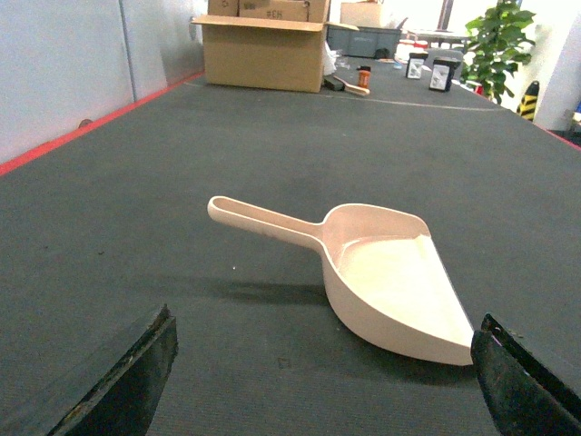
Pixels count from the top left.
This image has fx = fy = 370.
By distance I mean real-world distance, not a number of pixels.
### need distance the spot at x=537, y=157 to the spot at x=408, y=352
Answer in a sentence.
Taking depth into account, the spot at x=537, y=157 and the spot at x=408, y=352 are 78.1 cm apart.

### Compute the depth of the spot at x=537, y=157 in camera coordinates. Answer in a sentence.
The scene depth at the spot at x=537, y=157 is 87.4 cm.

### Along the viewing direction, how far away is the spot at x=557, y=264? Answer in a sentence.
From the lens, the spot at x=557, y=264 is about 47.5 cm away.

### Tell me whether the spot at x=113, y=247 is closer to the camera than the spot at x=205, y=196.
Yes.

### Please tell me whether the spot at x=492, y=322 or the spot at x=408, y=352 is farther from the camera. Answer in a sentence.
Comparing the spot at x=408, y=352 and the spot at x=492, y=322, the more distant object is the spot at x=408, y=352.

